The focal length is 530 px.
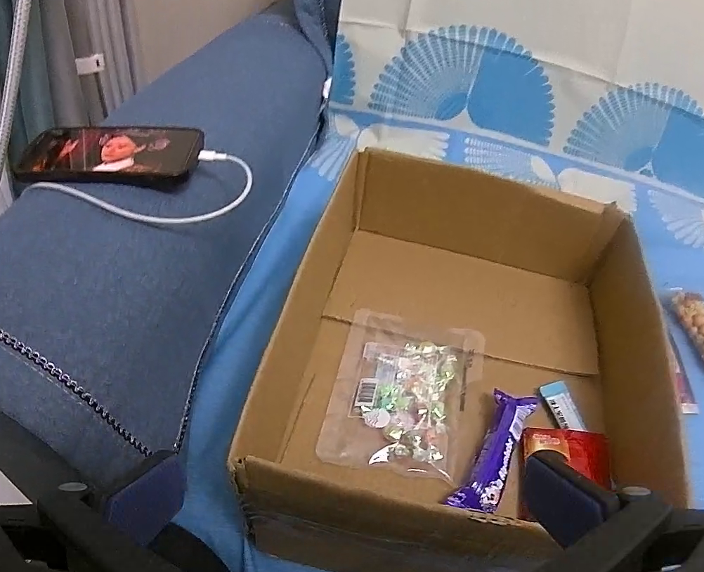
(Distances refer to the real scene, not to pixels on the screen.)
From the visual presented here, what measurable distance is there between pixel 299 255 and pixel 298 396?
205 millimetres

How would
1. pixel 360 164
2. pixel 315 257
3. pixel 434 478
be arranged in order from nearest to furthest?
pixel 434 478, pixel 315 257, pixel 360 164

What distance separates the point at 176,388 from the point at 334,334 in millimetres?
150

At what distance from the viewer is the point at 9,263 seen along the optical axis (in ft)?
1.013

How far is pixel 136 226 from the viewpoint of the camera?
0.363 m

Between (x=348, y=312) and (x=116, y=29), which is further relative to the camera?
(x=116, y=29)

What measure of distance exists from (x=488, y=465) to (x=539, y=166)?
0.521 m

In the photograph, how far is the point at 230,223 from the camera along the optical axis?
0.438 metres

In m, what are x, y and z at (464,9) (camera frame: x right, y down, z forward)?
(0.155, -0.392, 0.651)

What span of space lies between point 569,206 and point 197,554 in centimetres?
45.1

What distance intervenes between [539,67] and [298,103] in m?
0.351

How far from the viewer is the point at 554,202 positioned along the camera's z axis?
47.9 centimetres

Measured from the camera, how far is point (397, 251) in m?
0.542

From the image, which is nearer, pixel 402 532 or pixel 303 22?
pixel 402 532

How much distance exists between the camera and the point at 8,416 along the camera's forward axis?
24.9cm

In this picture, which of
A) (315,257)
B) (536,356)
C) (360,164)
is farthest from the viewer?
(360,164)

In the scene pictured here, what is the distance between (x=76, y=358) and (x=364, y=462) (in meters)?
0.213

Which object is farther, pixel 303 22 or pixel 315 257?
pixel 303 22

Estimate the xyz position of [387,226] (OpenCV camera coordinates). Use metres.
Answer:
(0.037, -0.063, 0.549)

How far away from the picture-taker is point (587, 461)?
0.369m

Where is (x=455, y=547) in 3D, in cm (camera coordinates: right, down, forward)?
(6.1, 15.2, 27.4)

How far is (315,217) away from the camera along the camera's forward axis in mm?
621

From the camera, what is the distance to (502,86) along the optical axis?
0.702m
